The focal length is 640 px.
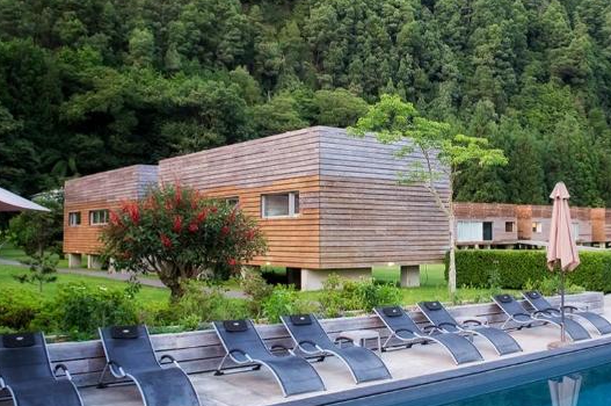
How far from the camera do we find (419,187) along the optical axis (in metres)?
16.5

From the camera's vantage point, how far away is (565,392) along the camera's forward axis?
6.80 meters

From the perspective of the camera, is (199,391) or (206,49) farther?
(206,49)

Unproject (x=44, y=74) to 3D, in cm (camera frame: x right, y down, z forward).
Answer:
(-1647, -826, 4403)

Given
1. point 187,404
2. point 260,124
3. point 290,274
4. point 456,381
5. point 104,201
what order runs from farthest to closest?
point 260,124 > point 104,201 > point 290,274 > point 456,381 > point 187,404

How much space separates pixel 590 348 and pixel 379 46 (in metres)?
48.2

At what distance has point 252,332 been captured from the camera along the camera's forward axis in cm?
693

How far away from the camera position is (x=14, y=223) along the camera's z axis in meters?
29.7

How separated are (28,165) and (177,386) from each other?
125ft

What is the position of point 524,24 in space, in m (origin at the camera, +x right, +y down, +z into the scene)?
(19.48, -15.88, 54.51)

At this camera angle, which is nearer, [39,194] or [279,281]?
[279,281]

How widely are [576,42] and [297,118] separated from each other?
25685 mm

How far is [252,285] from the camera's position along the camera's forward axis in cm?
1019

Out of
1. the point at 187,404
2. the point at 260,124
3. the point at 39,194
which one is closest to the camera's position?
the point at 187,404

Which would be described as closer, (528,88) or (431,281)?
(431,281)

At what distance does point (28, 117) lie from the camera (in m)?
42.6

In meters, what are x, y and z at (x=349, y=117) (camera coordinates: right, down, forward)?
(3.33, -6.27, 46.91)

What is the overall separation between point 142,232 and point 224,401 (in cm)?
523

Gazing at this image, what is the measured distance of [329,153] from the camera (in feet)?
48.1

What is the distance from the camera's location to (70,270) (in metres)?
26.4

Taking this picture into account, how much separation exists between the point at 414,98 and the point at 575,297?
41651 millimetres

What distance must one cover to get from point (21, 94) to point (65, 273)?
2210 centimetres

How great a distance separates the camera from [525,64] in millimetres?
53880
